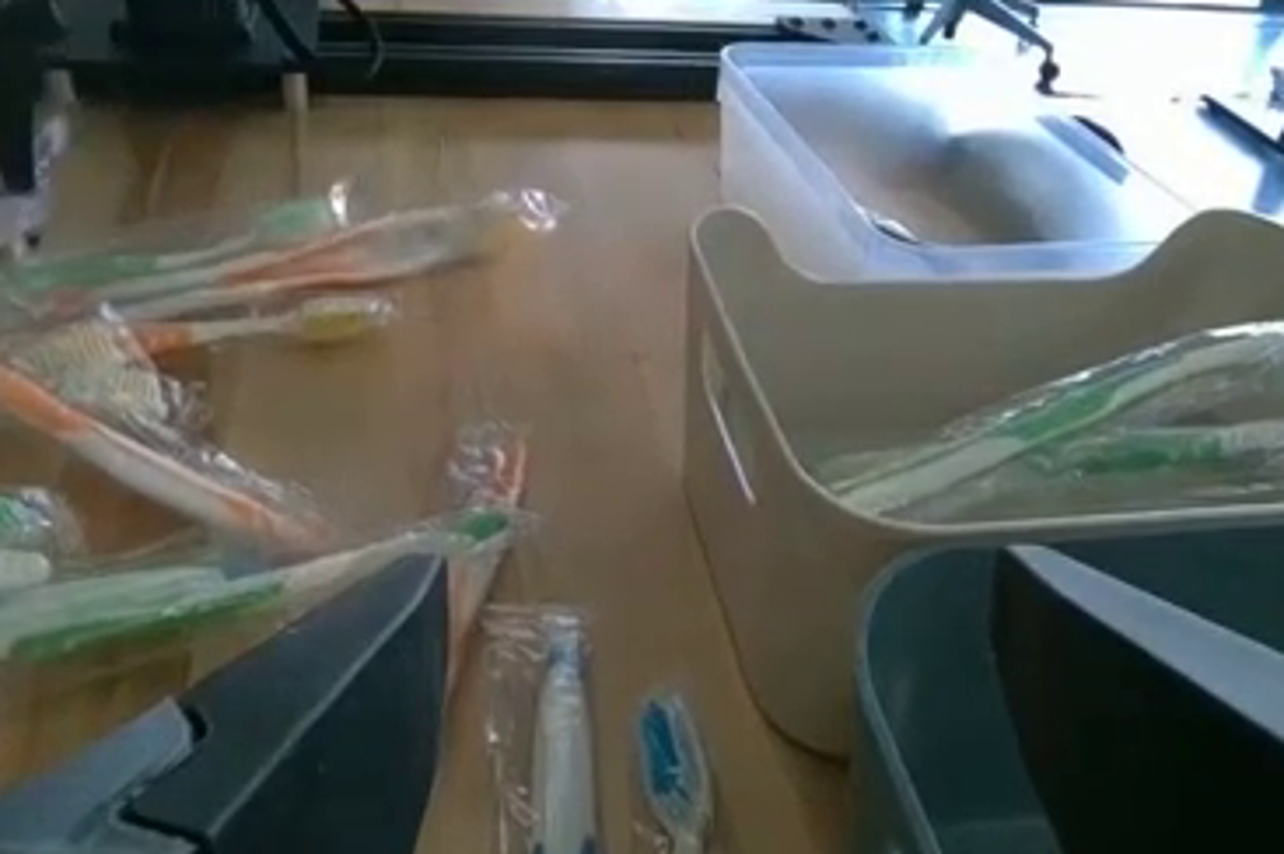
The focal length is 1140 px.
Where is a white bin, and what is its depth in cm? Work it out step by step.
Pixel: (911, 138)
Edge pixels: (722, 162), (1124, 162)
Size in the image = 1124 − 722 = 402 px
Physical size ≈ 17.0 cm
Distance = focal length × physical size / size in the image = 1140 × 17.0 / 402 = 48.2 cm
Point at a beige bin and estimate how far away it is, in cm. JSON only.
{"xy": [841, 365], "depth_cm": 35.6}
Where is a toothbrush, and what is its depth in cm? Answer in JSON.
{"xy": [676, 782], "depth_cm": 24.8}
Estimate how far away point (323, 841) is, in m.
0.07
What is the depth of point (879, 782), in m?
0.18
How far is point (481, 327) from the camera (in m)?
0.40
